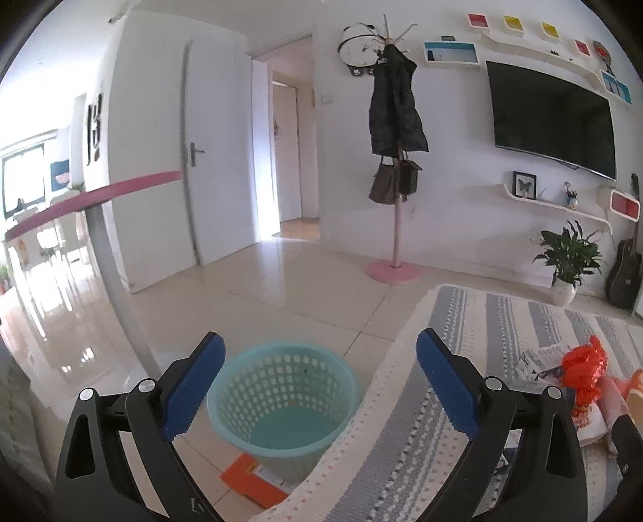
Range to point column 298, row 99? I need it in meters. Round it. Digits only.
3.01
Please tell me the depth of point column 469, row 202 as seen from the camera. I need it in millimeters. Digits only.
1416
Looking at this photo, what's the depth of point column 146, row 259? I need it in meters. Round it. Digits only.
1.51
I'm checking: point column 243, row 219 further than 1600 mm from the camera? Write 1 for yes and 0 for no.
1
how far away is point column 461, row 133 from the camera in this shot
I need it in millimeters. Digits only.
1277
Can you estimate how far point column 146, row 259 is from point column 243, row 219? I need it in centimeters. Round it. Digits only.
101
